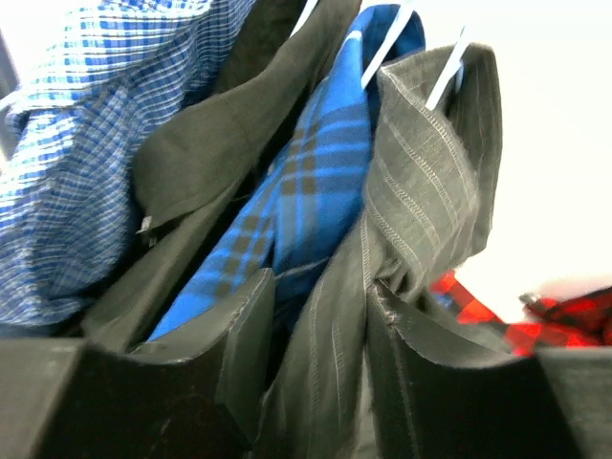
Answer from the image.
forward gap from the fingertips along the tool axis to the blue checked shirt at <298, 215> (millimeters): 25
